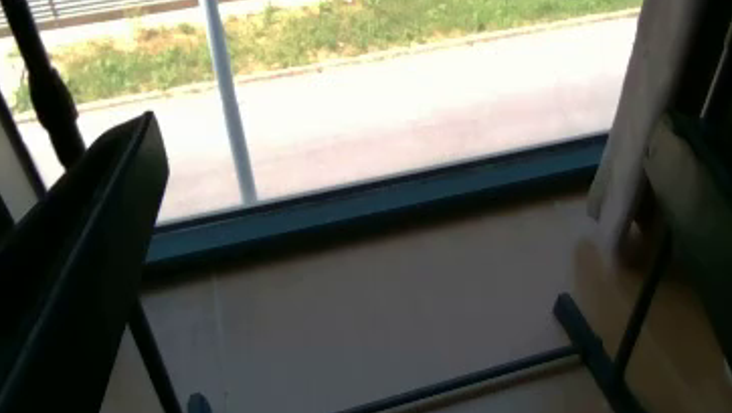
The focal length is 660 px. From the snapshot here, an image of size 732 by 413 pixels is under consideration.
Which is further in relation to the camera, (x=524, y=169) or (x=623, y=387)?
(x=524, y=169)

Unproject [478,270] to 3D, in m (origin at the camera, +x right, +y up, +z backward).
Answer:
(0.236, -0.133, -1.415)

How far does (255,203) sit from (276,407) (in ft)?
1.606

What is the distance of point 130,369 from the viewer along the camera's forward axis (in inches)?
50.97

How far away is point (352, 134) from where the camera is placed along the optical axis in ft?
4.932

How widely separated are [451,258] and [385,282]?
15.8 cm

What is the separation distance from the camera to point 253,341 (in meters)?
1.309

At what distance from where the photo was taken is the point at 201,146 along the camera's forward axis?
139.7cm

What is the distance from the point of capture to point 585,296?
135.9 cm

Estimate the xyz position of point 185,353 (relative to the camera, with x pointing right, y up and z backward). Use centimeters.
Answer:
(-34.9, -28.0, -128.9)

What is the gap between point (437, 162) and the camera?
1630 mm

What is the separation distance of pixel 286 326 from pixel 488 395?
409 mm

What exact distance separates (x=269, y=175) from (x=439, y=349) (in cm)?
54.3

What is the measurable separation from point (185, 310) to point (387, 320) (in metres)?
0.414

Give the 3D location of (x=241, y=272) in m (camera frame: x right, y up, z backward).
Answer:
(-0.268, -0.139, -1.433)

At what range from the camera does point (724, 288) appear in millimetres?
146

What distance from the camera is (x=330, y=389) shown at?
4.027ft

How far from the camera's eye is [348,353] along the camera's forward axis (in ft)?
4.196

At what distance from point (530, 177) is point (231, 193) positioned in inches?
27.43
